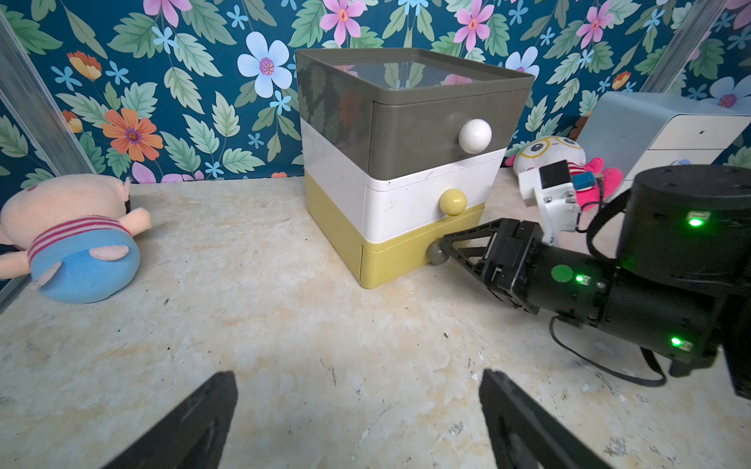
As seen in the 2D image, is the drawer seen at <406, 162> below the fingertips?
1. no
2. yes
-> 1. no
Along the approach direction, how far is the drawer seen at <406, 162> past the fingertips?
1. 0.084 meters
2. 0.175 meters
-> 2. 0.175 meters
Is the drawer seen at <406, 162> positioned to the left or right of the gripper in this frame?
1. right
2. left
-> 1. right
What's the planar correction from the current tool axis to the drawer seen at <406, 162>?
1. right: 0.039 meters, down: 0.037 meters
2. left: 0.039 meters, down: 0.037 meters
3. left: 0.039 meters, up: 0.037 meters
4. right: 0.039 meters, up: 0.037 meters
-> 4. right: 0.039 meters, up: 0.037 meters
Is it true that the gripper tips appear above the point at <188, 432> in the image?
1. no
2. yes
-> 2. yes
